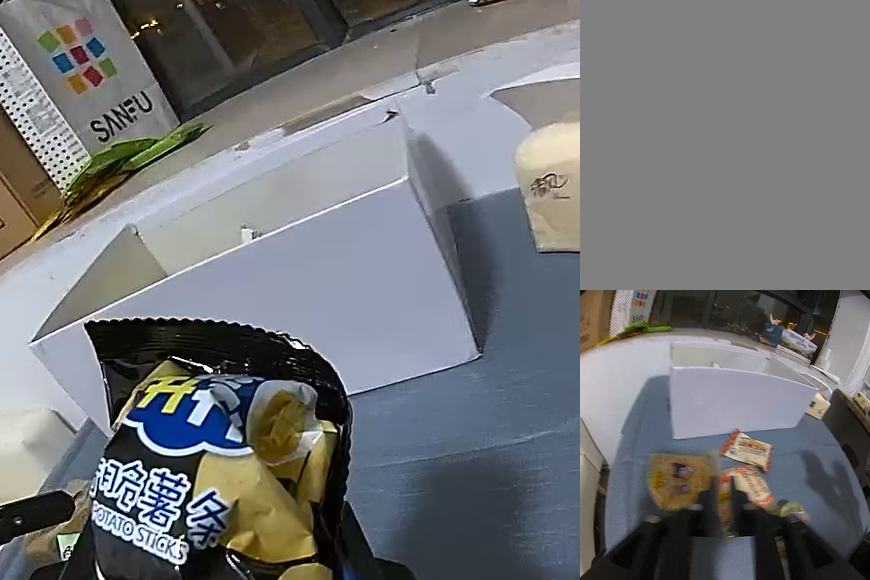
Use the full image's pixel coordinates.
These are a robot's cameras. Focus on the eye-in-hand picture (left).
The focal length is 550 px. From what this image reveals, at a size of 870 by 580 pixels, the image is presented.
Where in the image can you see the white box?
(269, 268)

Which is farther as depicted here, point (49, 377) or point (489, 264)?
point (49, 377)

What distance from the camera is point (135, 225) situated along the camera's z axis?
536 millimetres

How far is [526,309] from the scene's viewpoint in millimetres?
330

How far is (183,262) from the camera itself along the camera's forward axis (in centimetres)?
54.6

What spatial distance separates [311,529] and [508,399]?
0.22 metres

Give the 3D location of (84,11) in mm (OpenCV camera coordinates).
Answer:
(-375, -564, 932)

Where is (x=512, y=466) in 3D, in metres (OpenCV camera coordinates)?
(0.109, 0.080, 0.240)

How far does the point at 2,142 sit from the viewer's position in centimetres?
83.2

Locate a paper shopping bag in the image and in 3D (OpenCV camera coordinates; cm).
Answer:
(64,71), at (-38.4, -40.6, 87.8)

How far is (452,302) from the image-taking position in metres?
0.30

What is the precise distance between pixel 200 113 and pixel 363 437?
0.95 meters

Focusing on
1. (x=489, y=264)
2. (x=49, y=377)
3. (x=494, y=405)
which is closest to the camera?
(x=494, y=405)

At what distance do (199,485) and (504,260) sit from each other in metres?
0.35

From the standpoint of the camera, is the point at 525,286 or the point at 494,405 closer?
the point at 494,405

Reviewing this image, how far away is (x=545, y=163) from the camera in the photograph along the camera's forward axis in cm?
32.5

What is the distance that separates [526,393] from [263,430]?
0.21 m

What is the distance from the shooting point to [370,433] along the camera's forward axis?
1.007 feet

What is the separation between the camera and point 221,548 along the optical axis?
0.277 ft
